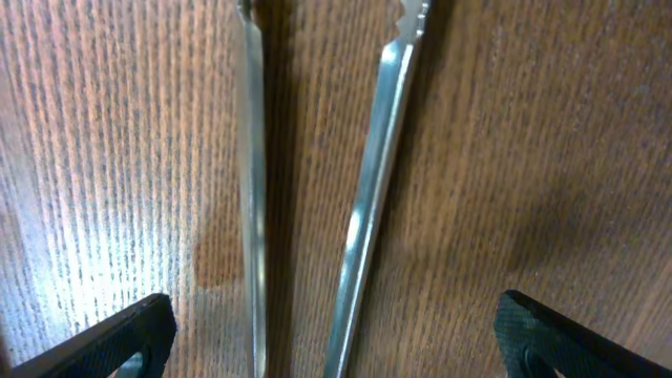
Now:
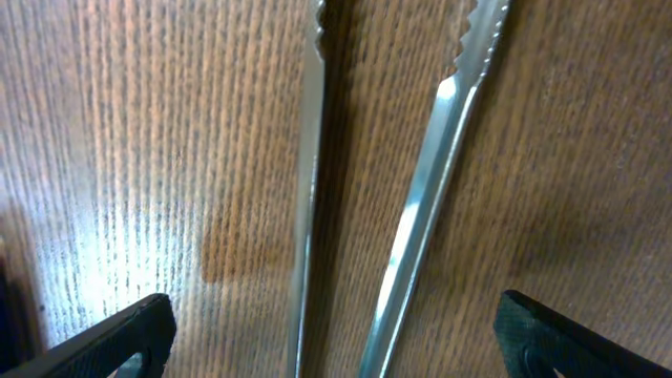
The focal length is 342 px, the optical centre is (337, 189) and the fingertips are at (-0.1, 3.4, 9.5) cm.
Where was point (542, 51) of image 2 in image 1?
[487, 10]
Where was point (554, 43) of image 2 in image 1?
[499, 1]
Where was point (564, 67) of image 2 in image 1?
[511, 26]
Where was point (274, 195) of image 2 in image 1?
[223, 175]
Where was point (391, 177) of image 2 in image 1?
[341, 151]
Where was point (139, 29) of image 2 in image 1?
[62, 3]
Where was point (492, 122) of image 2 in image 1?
[442, 87]
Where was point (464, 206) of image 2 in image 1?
[420, 177]
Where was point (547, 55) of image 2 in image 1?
[492, 14]
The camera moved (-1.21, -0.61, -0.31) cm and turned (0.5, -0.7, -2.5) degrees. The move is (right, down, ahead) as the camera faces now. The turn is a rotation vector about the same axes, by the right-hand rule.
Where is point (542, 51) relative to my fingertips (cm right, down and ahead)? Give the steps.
Same point in image 1: (487, 10)
Lens distortion: small
Corrected for the turn = (487, 10) rotated by (-0.5, 0.7, 2.5) degrees = (499, 20)
Parallax in x = 499 - 542 = -43 px
Pixels from centre = 499 - 337 = 162 px
Depth = (focal length · move right - pixels from centre · move ahead) / parallax = (342 · (-1.21) - 162 · (-0.31)) / (-43) = (-413.82 - (-50.22)) / (-43) = -363.6 / (-43) = 8.5 cm
Right of the camera = (x - centre x) · depth / focal length = (542 - 337) · 8.5 / 342 = 5.1 cm
Down from the camera = (y - centre y) · depth / focal length = (51 - 189) · 8.5 / 342 = -3.4 cm
Offset = (right, down, depth) - fingertips = (5.1, -3.4, 8.5) - (-0.1, 3.4, 9.5) = (5.2, -6.8, -1.0) cm
Is that point where the fingertips would close? no
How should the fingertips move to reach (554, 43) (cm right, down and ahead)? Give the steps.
Same point in image 1: (499, 1)
Lens distortion: small
Corrected for the turn = (499, 1) rotated by (-0.5, 0.7, 2.5) degrees = (511, 11)
Parallax in x = 511 - 554 = -43 px
Pixels from centre = 511 - 337 = 174 px
Depth = (focal length · move right - pixels from centre · move ahead) / parallax = (342 · (-1.21) - 174 · (-0.31)) / (-43) = (-413.82 - (-53.94)) / (-43) = -359.88 / (-43) = 8.4 cm
Right of the camera = (x - centre x) · depth / focal length = (554 - 337) · 8.4 / 342 = 5.3 cm
Down from the camera = (y - centre y) · depth / focal length = (43 - 189) · 8.4 / 342 = -3.6 cm
Offset = (right, down, depth) - fingertips = (5.3, -3.6, 8.4) - (-0.1, 3.4, 9.5) = (5.4, -7.0, -1.1) cm
Is that point where the fingertips would close? no
